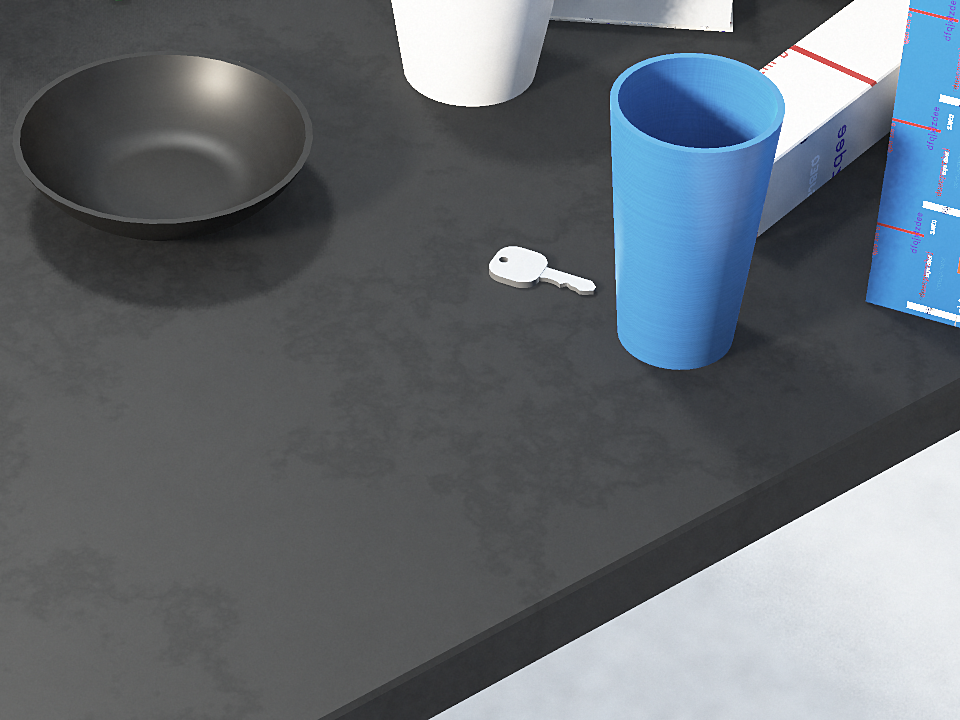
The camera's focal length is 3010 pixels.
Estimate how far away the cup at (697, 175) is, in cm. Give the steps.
Physical span: about 12.5 cm
Opposite edges: (697, 53), (697, 367)
Span in pixels = 367 - 53 = 314 px
Depth = focal length * physical span / span in pixels = 3010 * 12.5 / 314 = 119.8 cm
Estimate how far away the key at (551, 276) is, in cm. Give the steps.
Physical span: about 4.5 cm
Opposite edges: (492, 260), (595, 289)
Span in pixels = sqrt((595 - 492)^2 + (289 - 260)^2) = 107 px
Depth = focal length * physical span / span in pixels = 3010 * 4.5 / 107 = 126.6 cm
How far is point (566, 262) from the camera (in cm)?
125.0
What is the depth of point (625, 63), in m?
1.36
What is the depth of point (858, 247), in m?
1.26
